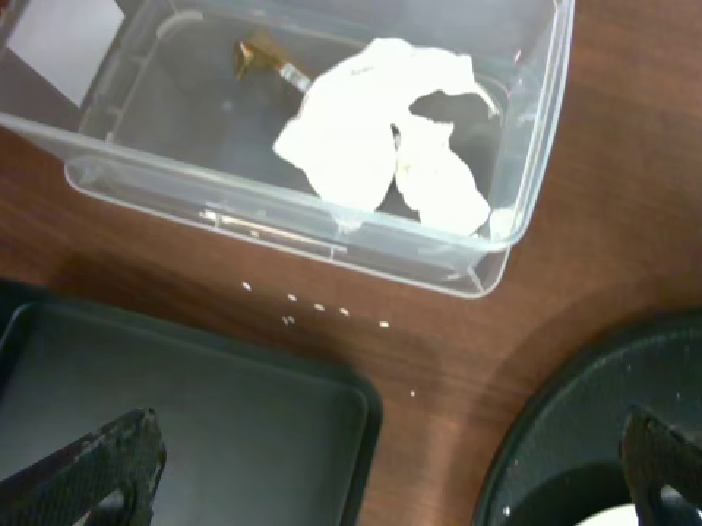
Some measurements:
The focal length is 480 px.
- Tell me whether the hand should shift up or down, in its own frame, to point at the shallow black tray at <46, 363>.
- down
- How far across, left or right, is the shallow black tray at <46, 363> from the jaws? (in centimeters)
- left 23.3 centimetres
